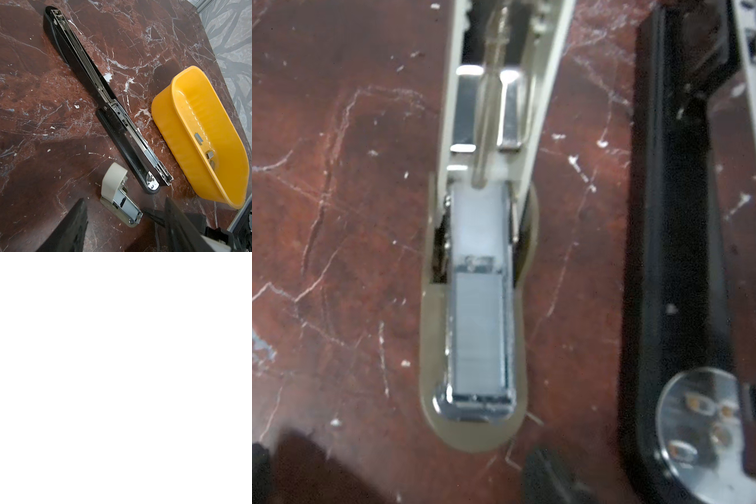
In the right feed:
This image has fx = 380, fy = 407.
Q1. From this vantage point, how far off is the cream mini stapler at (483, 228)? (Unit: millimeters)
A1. 101 mm.

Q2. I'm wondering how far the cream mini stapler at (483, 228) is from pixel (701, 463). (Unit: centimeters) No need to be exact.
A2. 7 cm.

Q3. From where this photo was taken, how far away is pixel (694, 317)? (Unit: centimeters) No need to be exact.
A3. 12 cm.

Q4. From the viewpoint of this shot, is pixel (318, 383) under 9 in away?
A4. Yes.

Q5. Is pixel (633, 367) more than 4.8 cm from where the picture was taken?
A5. Yes.

